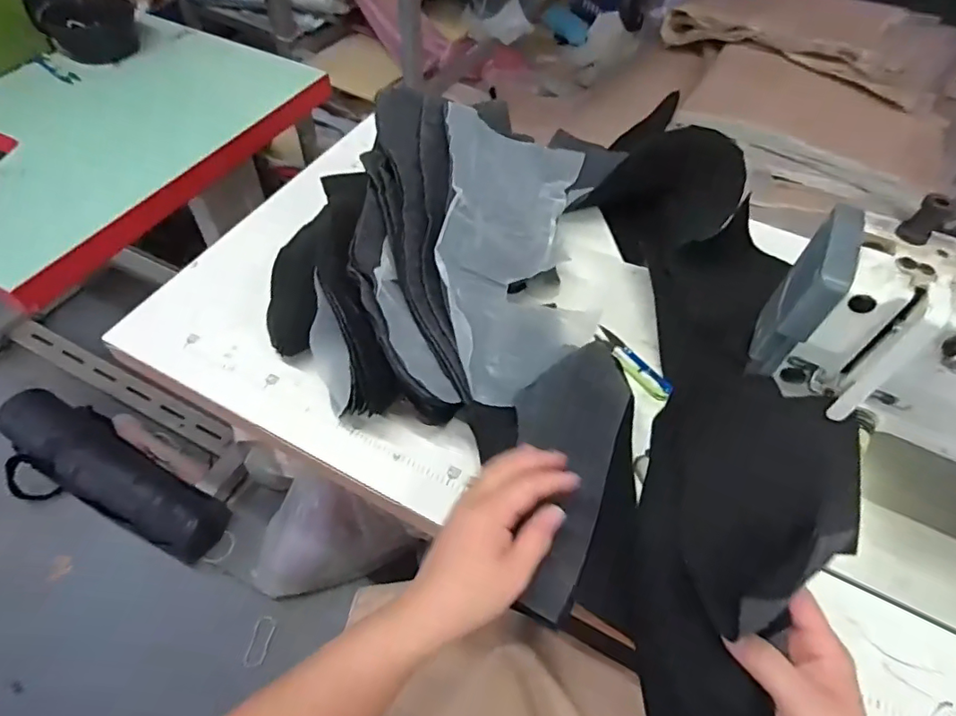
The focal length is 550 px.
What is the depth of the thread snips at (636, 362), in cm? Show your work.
Endpoints: (598, 334), (669, 397)
Real size ≈ 9.7 cm
Size in the image = √((669 - 598)² + (397 - 334)²) = 95 px
Distance from the camera = focal length × real size / size in the image = 550 × 9.7 / 95 = 56.2 cm
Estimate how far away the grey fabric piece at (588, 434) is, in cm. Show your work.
Endpoints: (599, 340), (522, 607)
Real size ≈ 21.5 cm
Size in the image = √((599 - 522)² + (607 - 340)²) = 278 px
Distance from the camera = focal length × real size / size in the image = 550 × 21.5 / 278 = 42.5 cm
